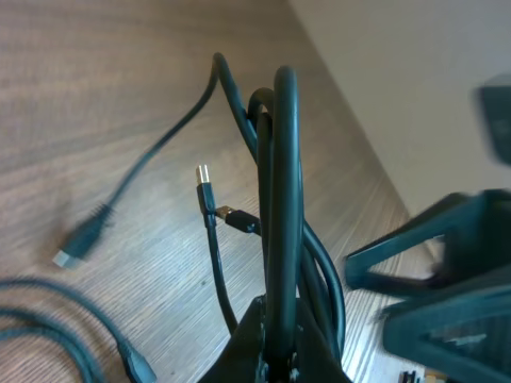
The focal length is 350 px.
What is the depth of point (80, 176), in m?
0.28
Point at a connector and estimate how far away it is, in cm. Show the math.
Pixel: (84, 235)
Edges: (61, 266), (108, 206)
Size in pixels = sqrt((108 - 61)^2 + (266 - 206)^2) = 76 px
Actual size: about 6.0 cm
Distance = focal length * actual size / size in pixels = 350 * 6.0 / 76 = 27.6 cm
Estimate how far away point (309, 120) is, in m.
0.64
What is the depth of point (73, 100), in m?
0.30
